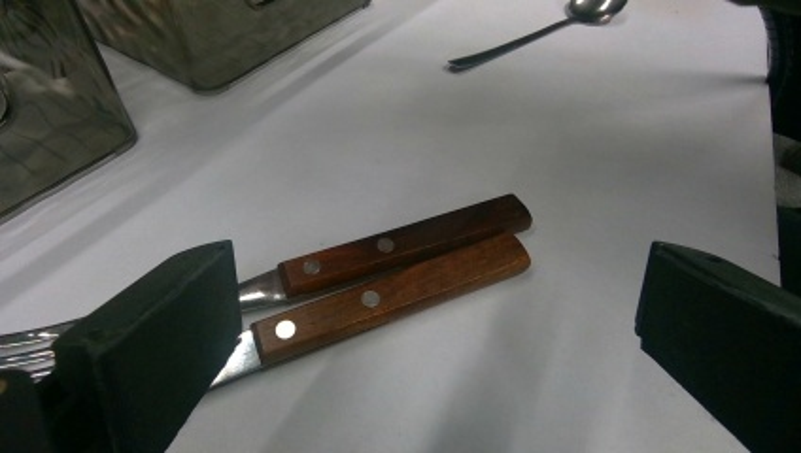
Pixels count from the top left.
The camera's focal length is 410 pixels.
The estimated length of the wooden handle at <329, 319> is 10 centimetres.
